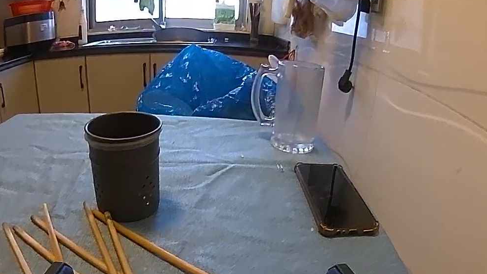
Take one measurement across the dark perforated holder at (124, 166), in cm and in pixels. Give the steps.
Actual span ~ 7.1 cm
Edges: (91, 168), (159, 166)
Span in pixels = sqrt((159 - 91)**2 + (168 - 166)**2) = 68 px
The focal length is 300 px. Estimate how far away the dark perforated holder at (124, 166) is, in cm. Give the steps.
Distance from the camera = focal length * actual span / span in pixels = 300 * 7.1 / 68 = 31.3 cm
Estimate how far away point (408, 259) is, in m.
0.390
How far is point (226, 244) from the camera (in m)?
0.298
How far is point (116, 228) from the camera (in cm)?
30.6
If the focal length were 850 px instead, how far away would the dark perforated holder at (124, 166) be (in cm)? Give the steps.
Distance from the camera = focal length * actual span / span in pixels = 850 * 7.1 / 68 = 88.8 cm
